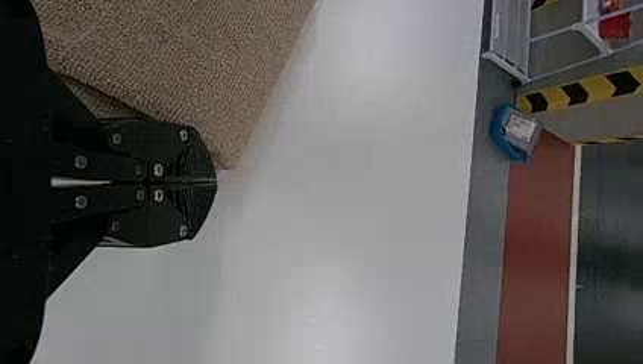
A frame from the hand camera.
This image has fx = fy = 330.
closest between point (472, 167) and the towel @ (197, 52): the towel @ (197, 52)
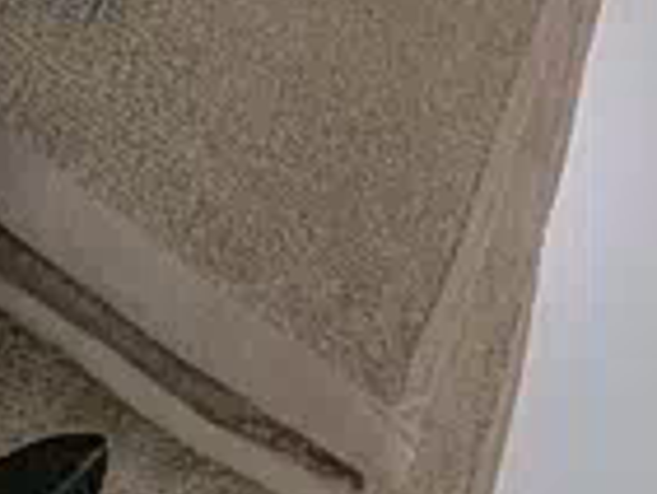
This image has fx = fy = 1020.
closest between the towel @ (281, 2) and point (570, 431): the towel @ (281, 2)
